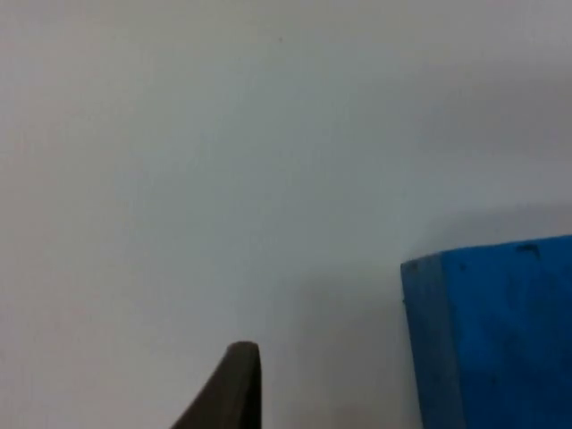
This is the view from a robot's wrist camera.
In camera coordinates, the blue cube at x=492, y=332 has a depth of 11.1 centimetres.
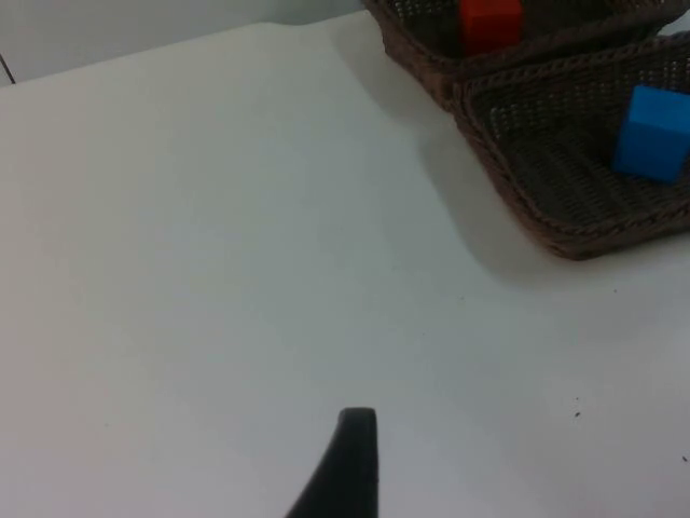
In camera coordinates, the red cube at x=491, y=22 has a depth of 60.9 centimetres.
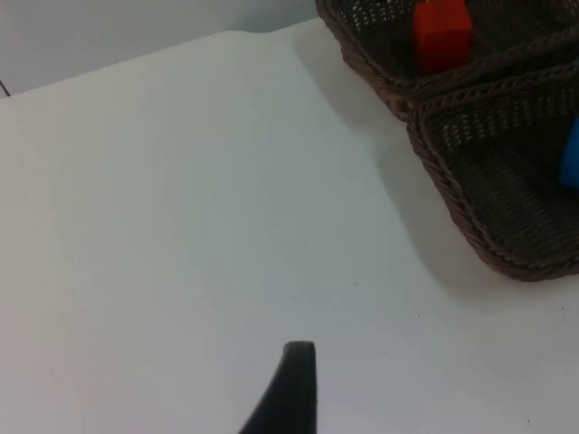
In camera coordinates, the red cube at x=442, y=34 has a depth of 54.3 centimetres.
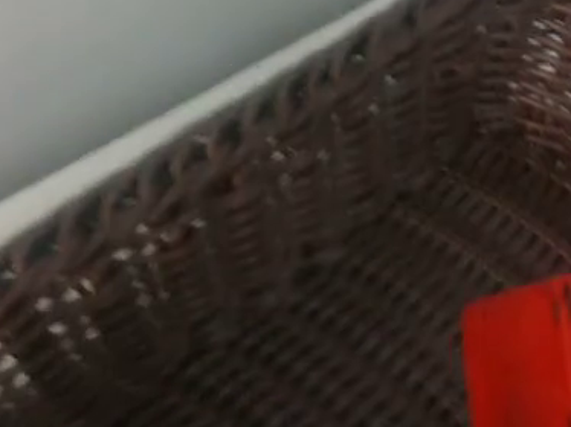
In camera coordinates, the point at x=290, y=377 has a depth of 27.9 centimetres.
